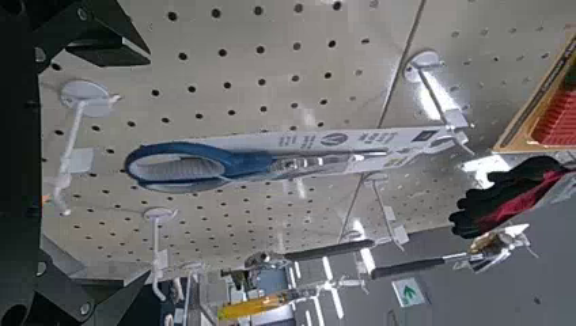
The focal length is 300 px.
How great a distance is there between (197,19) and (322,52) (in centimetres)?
9.8

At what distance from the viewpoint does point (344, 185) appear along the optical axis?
401mm

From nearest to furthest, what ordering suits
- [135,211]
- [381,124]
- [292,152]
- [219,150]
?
[219,150], [292,152], [381,124], [135,211]

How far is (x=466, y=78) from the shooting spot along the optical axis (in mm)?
292

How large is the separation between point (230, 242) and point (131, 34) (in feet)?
1.256

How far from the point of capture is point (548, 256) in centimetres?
156.2

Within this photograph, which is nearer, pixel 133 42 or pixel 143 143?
pixel 133 42

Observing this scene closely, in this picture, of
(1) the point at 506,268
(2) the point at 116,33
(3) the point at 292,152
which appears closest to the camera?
(2) the point at 116,33

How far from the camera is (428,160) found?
397 mm

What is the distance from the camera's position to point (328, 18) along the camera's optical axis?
0.714 feet

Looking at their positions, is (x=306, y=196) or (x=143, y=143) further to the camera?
(x=306, y=196)

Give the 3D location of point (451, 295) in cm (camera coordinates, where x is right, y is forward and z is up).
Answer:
(120.0, 217.1, -96.0)

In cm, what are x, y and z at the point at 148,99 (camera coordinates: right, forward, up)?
(-11.5, 23.9, 5.4)

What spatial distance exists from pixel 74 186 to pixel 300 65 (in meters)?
0.256

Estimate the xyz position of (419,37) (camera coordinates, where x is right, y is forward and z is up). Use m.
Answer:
(0.108, 0.246, 0.109)

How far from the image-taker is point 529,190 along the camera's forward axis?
0.366 meters

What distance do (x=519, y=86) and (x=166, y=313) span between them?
1765 mm

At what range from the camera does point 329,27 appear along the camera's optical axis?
22.4 cm

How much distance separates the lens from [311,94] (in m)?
0.269

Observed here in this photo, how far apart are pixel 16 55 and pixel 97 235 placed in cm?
37.1

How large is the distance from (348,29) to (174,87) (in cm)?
14.4

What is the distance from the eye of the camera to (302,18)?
214 mm

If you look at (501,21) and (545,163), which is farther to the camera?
(545,163)
